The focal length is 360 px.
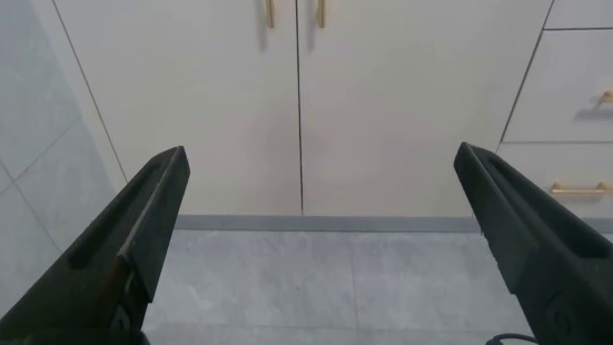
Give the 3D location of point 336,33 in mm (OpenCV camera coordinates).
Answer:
(49, -229, 603)

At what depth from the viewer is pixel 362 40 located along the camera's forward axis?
61.0cm

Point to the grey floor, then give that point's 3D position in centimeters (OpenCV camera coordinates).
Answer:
(320, 302), at (3.1, 29.3, 81.5)

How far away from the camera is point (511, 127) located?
0.725 m

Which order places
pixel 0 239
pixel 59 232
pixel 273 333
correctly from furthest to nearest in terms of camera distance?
pixel 273 333
pixel 59 232
pixel 0 239

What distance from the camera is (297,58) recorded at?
62.8cm

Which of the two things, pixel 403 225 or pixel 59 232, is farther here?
pixel 403 225

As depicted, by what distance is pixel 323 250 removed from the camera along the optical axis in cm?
92.3

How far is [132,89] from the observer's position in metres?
0.651

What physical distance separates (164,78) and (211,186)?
265 millimetres

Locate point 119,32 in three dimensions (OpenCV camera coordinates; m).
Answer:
(-0.310, -0.231, 0.587)

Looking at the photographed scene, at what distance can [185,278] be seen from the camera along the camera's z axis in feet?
2.768

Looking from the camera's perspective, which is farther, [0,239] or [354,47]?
[354,47]

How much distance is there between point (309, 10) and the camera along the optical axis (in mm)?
578

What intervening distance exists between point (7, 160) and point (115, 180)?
283mm

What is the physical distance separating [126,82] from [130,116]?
0.070 m

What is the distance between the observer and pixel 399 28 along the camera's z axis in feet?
1.964

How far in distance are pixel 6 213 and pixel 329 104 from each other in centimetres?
54.0
